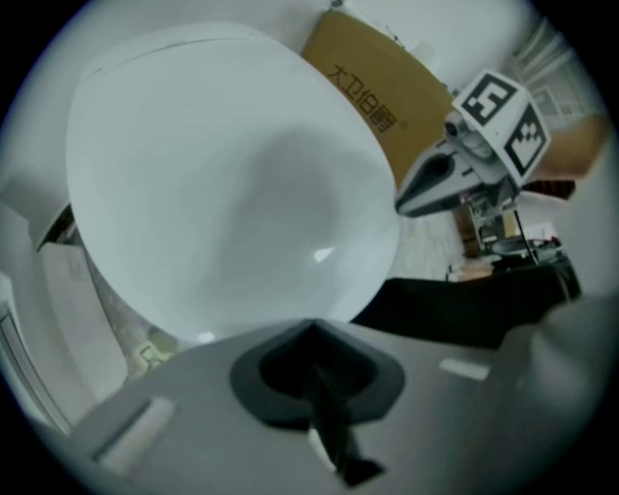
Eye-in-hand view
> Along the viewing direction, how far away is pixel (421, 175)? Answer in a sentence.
The range from the camera to pixel (421, 175) is 14.4 cm.
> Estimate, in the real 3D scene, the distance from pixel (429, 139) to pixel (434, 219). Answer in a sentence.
A string stretched from pixel (429, 139) to pixel (434, 219) would measure 157.7 cm.
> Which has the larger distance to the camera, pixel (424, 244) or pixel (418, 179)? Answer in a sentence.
Of pixel (424, 244) and pixel (418, 179), the one with the larger depth is pixel (424, 244).
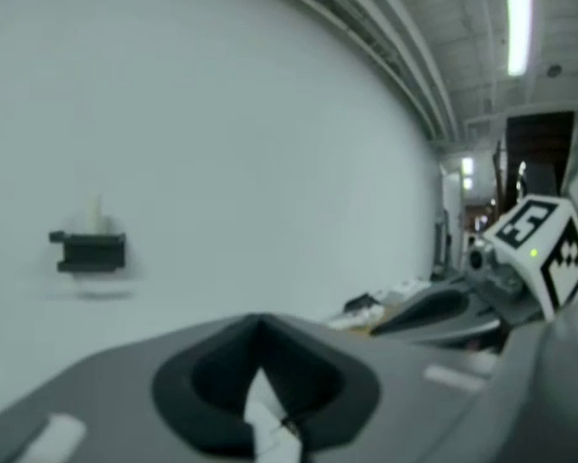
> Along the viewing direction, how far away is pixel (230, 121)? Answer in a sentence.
The range from the camera to pixel (230, 121) is 56.3 cm.
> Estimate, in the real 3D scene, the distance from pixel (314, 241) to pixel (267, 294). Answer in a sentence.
A string stretched from pixel (314, 241) to pixel (267, 294) would measure 31.3 cm.
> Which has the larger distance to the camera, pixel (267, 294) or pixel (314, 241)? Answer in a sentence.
Of pixel (267, 294) and pixel (314, 241), the one with the larger depth is pixel (314, 241).
